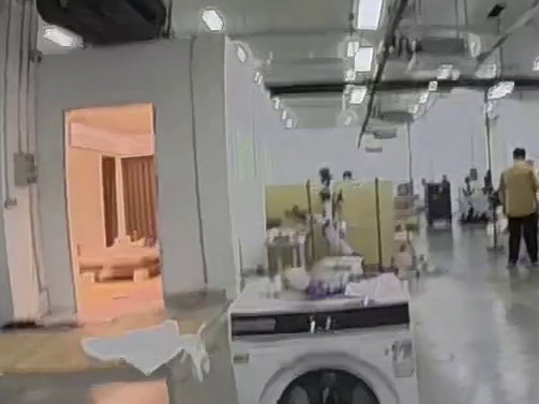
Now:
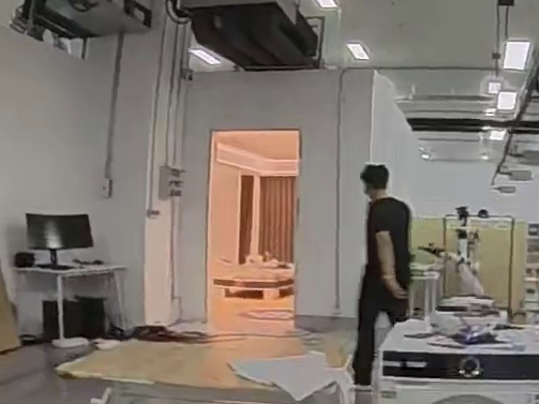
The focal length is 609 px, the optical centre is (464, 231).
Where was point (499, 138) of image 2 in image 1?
[361, 100]
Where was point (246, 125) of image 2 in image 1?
[100, 104]
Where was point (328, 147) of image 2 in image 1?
[183, 119]
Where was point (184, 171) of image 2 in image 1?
[39, 157]
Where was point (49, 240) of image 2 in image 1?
out of view
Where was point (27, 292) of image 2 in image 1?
out of view
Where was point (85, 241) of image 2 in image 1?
out of view
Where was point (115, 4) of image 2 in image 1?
out of view
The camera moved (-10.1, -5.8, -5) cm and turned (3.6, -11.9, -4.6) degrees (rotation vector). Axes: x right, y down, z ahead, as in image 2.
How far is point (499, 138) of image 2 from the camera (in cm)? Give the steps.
Match in image 1: (361, 100)
Lens distortion: small
Without the rotation = (361, 100) rotated by (-3.6, 11.9, 4.6) degrees = (498, 138)
Shift in x = 498 - 499 = -1 px, too small to triangulate
Estimated depth ≈ 855.4 cm
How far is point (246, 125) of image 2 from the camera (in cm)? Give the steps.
Match in image 1: (100, 104)
Lens distortion: too large to triangulate
Estimated depth ≈ 688.7 cm
